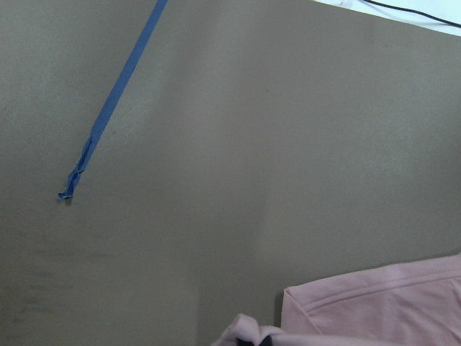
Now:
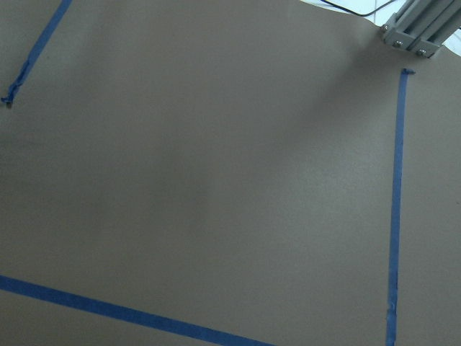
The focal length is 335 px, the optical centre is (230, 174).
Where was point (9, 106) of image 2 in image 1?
[68, 202]
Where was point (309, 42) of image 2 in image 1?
[450, 87]
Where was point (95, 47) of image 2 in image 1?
[170, 114]
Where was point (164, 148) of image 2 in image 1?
[264, 256]
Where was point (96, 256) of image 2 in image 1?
out of view
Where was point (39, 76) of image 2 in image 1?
[103, 158]
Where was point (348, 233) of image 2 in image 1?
out of view
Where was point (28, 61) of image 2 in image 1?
[91, 139]
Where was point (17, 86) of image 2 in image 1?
[78, 173]
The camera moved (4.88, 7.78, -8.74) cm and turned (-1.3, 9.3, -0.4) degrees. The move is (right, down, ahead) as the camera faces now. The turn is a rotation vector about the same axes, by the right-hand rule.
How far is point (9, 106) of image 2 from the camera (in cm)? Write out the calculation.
In image 1: (68, 202)
Lens distortion: small
With the camera's turn undone = (68, 202) rotated by (1.3, -9.3, 0.4) degrees = (-5, 195)
Disparity in y = 195 - 106 = 89 px
Pixels from centre = 195 - 174 = 21 px
Depth = (focal length * move down - pixels from centre * move ahead) / disparity = (335 * 7.78 - 21 * (-8.74)) / 89 = (2606.3 - (-183.54)) / 89 = 2789.84 / 89 = 31.3 cm
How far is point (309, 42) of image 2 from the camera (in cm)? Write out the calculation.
In image 1: (450, 87)
Lens distortion: small
With the camera's turn undone = (450, 87) rotated by (1.3, -9.3, 0.4) degrees = (381, 88)
Disparity in x = 381 - 309 = 72 px
Pixels from centre = 381 - 230 = 151 px
Depth = (focal length * move right - pixels from centre * move ahead) / disparity = (335 * 4.88 - 151 * (-8.74)) / 72 = (1634.8 - (-1319.74)) / 72 = 2954.54 / 72 = 41.0 cm
